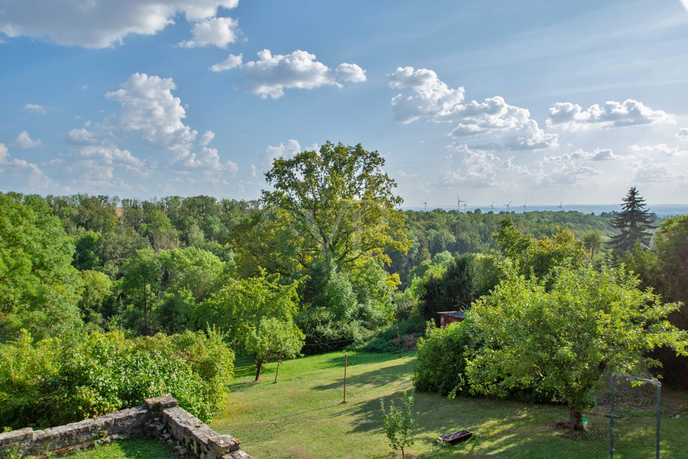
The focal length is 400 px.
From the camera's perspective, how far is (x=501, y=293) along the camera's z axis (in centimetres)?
918

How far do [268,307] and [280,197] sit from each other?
947 cm

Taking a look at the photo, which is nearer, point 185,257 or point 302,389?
point 302,389

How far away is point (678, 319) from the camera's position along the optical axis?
1113 centimetres

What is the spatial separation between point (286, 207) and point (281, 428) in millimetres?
18513

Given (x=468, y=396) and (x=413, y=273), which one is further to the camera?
(x=413, y=273)

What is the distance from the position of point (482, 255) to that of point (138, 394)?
94.1 ft

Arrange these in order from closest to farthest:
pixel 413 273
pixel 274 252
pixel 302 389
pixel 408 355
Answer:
pixel 302 389
pixel 408 355
pixel 274 252
pixel 413 273

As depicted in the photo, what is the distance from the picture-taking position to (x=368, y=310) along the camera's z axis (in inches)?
1109

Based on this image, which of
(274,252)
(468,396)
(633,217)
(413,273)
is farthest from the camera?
(413,273)

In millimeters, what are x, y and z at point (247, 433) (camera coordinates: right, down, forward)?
(-2623, 5566, 11008)

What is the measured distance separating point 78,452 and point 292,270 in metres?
19.8

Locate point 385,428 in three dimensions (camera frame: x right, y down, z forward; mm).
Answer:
(836, 3969, 8031)

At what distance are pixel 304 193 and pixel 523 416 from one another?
2072 centimetres

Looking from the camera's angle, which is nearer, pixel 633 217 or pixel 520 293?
pixel 520 293

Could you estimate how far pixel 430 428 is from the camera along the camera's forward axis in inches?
401

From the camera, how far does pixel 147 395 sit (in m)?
10.9

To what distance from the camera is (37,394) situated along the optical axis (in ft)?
33.3

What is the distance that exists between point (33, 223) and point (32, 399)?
20371mm

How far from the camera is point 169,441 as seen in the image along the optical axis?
9.20 metres

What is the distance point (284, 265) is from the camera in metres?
29.0

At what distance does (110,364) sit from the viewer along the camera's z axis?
10.8 metres

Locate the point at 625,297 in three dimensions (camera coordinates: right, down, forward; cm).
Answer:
(547, 132, 783)
